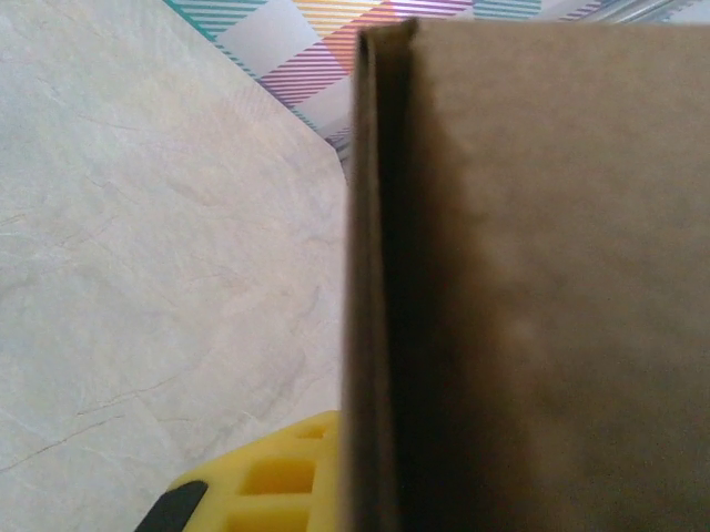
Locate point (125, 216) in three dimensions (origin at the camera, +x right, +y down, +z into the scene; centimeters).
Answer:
(-11.8, -2.7, 23.0)

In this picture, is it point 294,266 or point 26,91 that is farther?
point 294,266

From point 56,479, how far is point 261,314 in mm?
176

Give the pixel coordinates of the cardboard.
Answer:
(533, 277)

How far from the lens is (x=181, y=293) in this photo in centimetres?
24.8

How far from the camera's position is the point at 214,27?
1.419 ft

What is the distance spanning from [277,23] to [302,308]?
306 millimetres

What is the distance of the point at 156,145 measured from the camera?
27.7cm

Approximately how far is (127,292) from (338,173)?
0.497m

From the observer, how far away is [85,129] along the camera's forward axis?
0.226 metres

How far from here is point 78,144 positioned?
0.217m

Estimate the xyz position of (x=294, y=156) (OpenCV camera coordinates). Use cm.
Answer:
(-6.4, -13.0, 51.1)

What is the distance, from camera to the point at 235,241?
323mm

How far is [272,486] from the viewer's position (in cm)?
7.1

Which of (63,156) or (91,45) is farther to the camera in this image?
(91,45)

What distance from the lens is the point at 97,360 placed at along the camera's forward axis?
18.3cm

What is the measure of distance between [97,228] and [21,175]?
0.122 feet

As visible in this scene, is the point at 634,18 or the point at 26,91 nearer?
the point at 26,91
